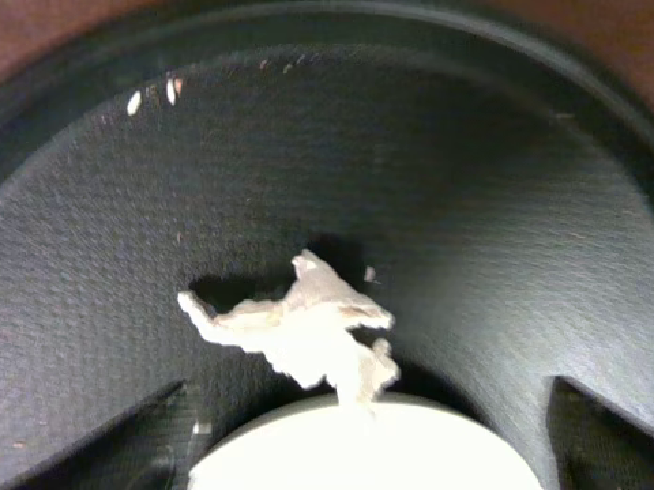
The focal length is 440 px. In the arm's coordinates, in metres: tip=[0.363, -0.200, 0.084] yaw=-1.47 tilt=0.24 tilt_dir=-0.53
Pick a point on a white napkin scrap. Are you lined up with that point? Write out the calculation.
White napkin scrap: pixel (300, 327)
Where the gripper would land: (348, 298)
Offset right in the picture ≈ -0.017 m
Offset up in the picture ≈ -0.010 m
Picture right, in the arm's axes = (cos(yaw), sin(yaw)) = (cos(-1.47), sin(-1.47)) = (0.101, -0.995)
Picture up, in the arm's axes = (-sin(yaw), cos(yaw)) = (0.995, 0.101)
Move = offset right × picture right + offset up × picture up = -0.017 × (0.101, -0.995) + (-0.010) × (0.995, 0.101) = (-0.012, 0.016) m
Goal = tip + move = (0.363, -0.200) + (-0.012, 0.016) = (0.351, -0.184) m
Length of the move = √((-0.012)² + 0.016²) = 0.02000 m
Lined up (within 0.02 m)? 0.02000 ≥ 0.02, so no
